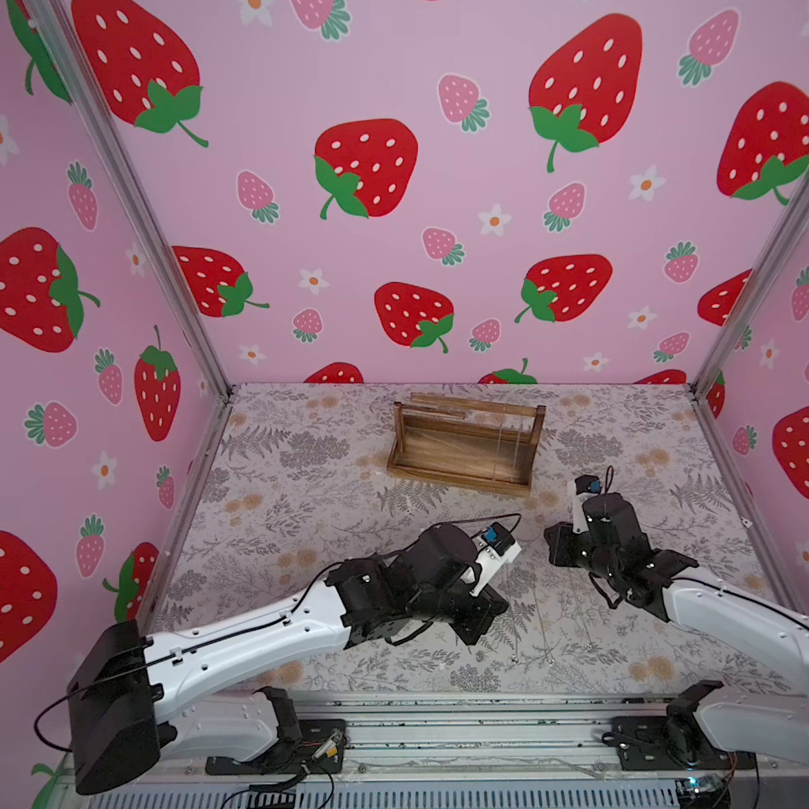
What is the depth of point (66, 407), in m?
0.75
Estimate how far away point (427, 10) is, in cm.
72.1
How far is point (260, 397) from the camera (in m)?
1.23
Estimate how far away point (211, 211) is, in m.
0.93
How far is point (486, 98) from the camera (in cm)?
80.9
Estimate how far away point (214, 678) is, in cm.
44.0
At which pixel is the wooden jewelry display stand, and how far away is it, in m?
(440, 438), 1.134 m
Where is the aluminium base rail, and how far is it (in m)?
(411, 756), 0.753 m
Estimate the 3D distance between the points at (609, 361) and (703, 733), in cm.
82.3
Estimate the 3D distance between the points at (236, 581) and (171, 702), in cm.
53.6
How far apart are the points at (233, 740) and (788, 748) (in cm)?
60.3
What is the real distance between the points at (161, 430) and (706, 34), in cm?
115.1
